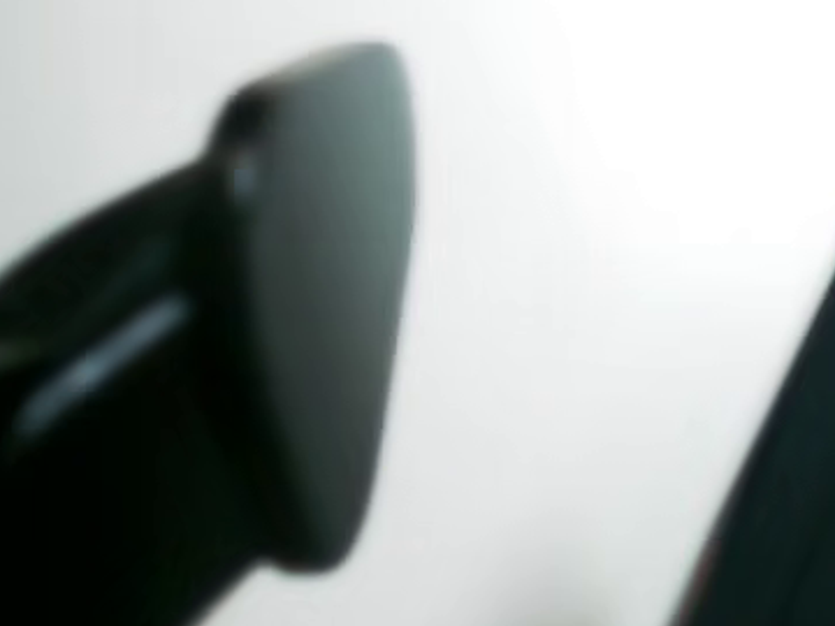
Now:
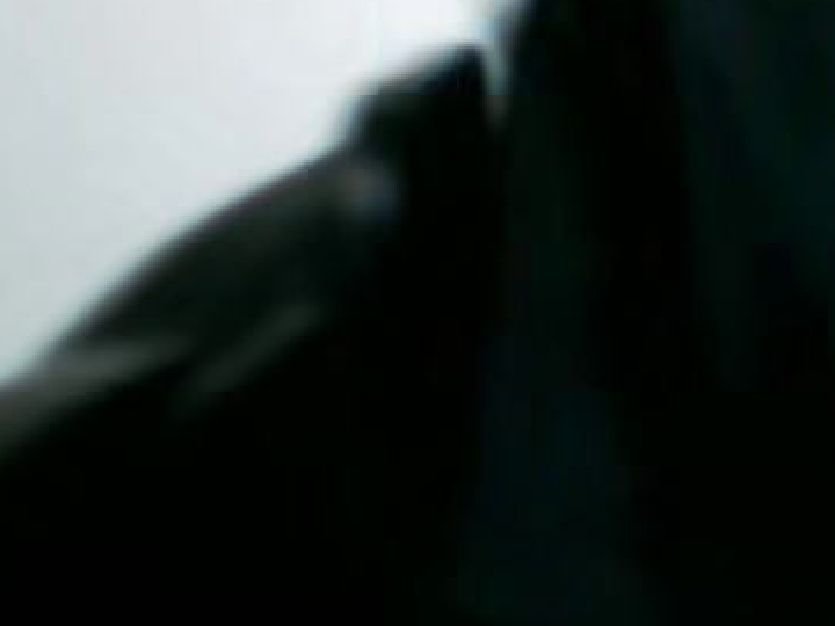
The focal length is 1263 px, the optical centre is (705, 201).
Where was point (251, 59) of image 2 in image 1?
out of view
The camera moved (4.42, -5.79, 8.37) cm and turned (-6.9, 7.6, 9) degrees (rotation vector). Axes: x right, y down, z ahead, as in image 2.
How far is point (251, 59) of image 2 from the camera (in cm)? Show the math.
Match in image 1: out of view, so can't triangulate
Depth by eye ~ 14.9 cm
